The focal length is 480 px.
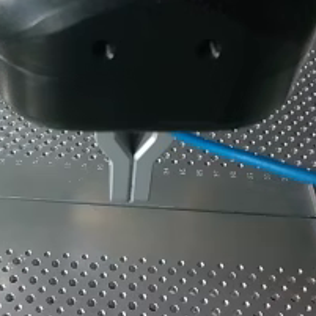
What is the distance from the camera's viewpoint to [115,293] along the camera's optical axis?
46.9 centimetres

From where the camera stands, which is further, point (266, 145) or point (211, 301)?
point (266, 145)

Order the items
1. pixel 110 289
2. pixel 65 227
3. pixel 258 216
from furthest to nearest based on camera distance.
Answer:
pixel 258 216 → pixel 65 227 → pixel 110 289

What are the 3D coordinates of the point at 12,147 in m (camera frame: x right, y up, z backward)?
(-0.181, 0.014, -0.577)

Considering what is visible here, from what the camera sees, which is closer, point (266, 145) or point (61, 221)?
point (61, 221)

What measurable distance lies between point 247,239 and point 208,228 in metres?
0.04

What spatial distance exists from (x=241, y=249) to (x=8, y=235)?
24.9cm

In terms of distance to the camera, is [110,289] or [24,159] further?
[24,159]

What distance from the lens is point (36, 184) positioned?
544 millimetres

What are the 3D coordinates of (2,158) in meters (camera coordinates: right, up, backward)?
(-0.189, 0.000, -0.564)

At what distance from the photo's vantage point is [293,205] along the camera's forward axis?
0.57 meters

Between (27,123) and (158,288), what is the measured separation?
278mm

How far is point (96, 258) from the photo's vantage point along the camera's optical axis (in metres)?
0.49

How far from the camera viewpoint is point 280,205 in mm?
570

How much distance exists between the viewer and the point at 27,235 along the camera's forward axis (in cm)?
49.8

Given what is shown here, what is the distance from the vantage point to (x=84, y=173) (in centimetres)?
56.4

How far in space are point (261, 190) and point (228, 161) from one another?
5.5cm

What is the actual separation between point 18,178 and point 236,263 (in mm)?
262

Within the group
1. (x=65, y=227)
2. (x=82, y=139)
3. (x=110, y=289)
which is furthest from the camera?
(x=82, y=139)

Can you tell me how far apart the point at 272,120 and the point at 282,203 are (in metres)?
0.14

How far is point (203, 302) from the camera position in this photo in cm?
47.9

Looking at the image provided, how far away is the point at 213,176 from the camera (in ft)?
1.92

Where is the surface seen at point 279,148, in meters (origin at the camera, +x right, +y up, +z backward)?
(0.151, 0.012, -0.630)
